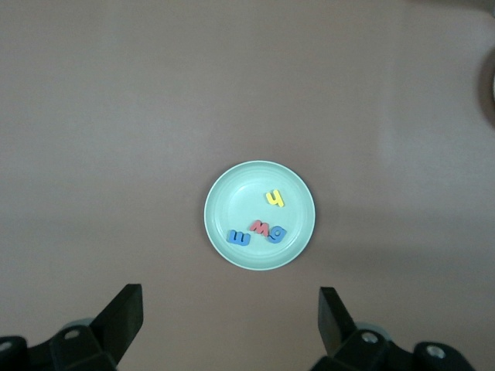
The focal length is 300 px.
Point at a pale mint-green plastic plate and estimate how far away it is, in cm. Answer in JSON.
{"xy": [237, 202], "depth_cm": 56.0}
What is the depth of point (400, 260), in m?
0.563
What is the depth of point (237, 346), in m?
0.580
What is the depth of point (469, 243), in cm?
55.8
